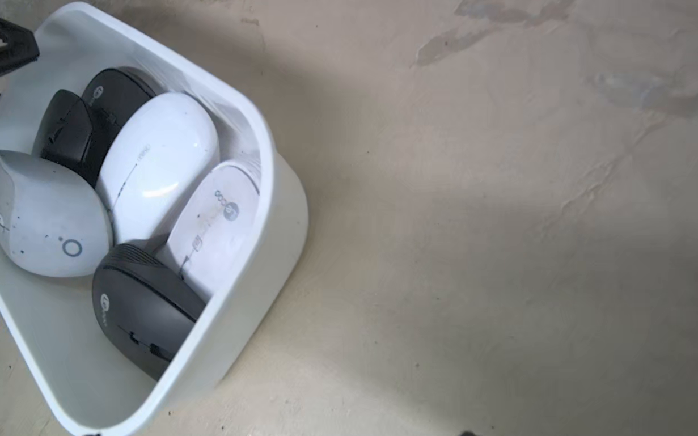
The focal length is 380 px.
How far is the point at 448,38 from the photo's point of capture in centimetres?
21.6

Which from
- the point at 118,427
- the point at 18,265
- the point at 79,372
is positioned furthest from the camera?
the point at 18,265

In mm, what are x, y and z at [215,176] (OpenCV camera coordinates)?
(-70, -20, 191)

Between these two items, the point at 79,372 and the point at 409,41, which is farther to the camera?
the point at 409,41

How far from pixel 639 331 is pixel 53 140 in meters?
0.32

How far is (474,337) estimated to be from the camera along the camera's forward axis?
176 mm

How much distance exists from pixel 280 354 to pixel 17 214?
0.17 m

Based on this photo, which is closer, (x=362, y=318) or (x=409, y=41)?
(x=362, y=318)

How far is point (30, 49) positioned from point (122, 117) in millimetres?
58

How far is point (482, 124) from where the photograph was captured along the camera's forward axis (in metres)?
0.20

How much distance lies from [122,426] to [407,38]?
9.01 inches

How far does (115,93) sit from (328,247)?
0.17 m

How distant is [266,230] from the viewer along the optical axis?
0.15 m

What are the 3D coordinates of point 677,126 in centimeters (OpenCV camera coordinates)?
(12.4, -3.2, 17.6)

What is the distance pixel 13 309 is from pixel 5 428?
160mm

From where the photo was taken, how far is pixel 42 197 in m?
0.19

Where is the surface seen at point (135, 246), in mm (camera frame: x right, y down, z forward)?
(-117, 14, 191)

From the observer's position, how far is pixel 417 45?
0.22 metres

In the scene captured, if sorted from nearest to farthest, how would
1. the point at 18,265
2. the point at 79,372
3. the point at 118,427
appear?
the point at 118,427 < the point at 79,372 < the point at 18,265

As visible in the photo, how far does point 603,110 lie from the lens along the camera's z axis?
185 millimetres

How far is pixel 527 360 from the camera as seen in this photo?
0.553 ft

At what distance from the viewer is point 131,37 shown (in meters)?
0.19
